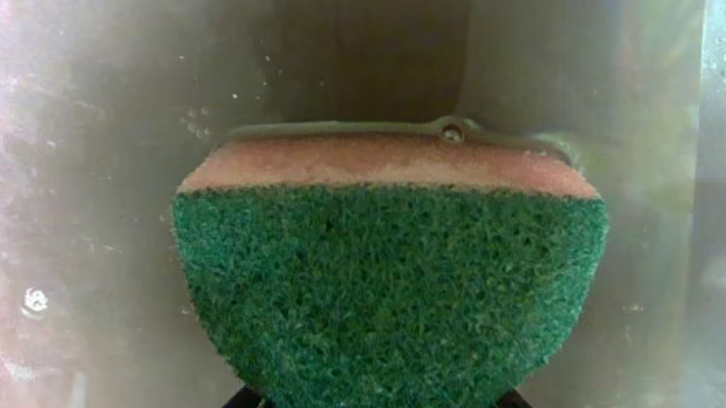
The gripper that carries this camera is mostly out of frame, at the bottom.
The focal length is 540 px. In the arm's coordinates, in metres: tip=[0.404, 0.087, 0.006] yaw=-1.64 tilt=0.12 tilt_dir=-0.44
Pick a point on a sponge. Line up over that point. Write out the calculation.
Sponge: pixel (390, 252)
Where the gripper would land: (375, 397)
Error right in the image ≈ 0.001 m
Error up in the image ≈ 0.035 m
Image right, in the arm's axes = (cos(yaw), sin(yaw)) = (cos(-1.64), sin(-1.64)) = (-0.069, -0.998)
Image up, in the arm's axes = (-sin(yaw), cos(yaw)) = (0.998, -0.069)
Move = error right · image right + error up · image up = 0.001 · (-0.069, -0.998) + 0.035 · (0.998, -0.069) = (0.035, -0.003) m
Target = tip + move = (0.404, 0.087) + (0.035, -0.003) = (0.439, 0.084) m
Length of the move = √(0.035² + (-0.003)²) = 0.035 m
Lined up before the move (within 0.02 m)? 0.035 ≥ 0.02, so no
